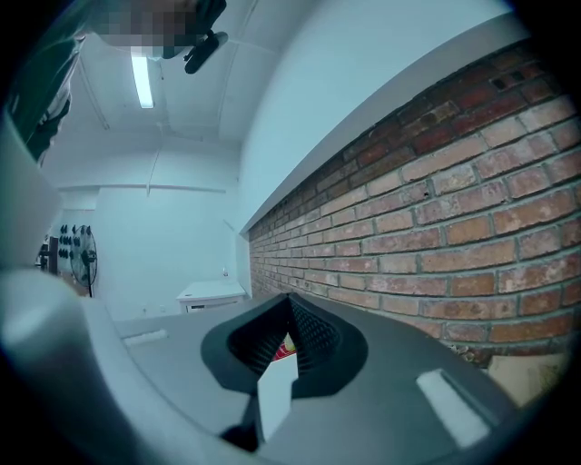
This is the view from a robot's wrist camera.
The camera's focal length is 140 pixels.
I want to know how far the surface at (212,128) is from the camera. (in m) 1.89m
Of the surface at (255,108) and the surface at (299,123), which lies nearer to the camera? the surface at (299,123)
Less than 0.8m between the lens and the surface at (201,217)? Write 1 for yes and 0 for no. 0
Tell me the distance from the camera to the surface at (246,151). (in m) 1.64m
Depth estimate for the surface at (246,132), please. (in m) 1.81m
